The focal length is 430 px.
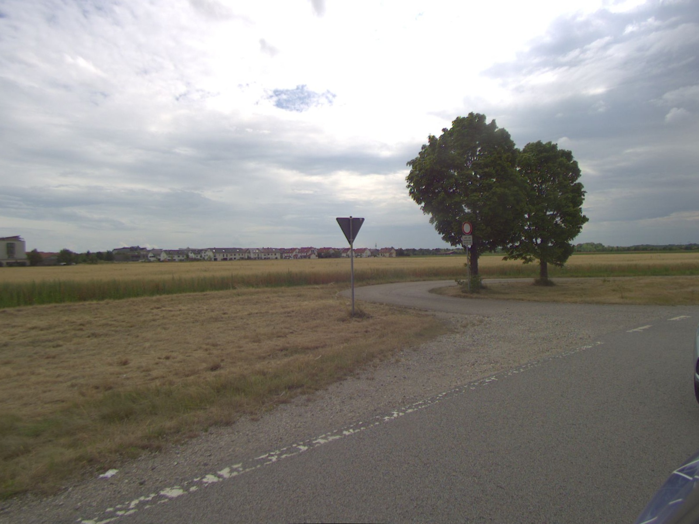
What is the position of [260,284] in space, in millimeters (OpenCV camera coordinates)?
(-4936, 1160, 23818)

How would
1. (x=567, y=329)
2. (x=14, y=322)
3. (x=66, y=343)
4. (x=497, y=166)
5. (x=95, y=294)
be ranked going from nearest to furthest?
(x=66, y=343)
(x=567, y=329)
(x=14, y=322)
(x=95, y=294)
(x=497, y=166)

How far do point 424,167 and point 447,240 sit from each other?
4044 mm

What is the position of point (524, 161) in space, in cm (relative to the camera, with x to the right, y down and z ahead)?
(977, -540, 2442)

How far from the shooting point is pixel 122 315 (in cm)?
1196

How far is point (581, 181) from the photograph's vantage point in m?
25.0

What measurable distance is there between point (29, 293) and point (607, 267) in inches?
1473

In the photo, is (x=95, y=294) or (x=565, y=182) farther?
(x=565, y=182)

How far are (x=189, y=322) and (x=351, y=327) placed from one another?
4271mm

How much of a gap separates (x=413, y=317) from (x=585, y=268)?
98.8ft

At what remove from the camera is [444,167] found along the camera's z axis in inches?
780

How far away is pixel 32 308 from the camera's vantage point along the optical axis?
14.5 m

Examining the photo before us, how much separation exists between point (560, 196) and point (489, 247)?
16.1 ft

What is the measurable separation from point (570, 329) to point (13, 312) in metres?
16.0

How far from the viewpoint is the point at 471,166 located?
809 inches

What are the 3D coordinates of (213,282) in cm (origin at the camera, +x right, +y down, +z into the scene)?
(-708, 103, 2236)

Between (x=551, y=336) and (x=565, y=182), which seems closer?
(x=551, y=336)

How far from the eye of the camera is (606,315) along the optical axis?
11838mm

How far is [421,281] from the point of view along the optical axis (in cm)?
2961

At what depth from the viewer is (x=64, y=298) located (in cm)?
1691

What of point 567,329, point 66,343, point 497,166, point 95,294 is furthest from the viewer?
point 497,166

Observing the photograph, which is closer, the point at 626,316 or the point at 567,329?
the point at 567,329

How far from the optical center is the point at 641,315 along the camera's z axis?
11.8 meters
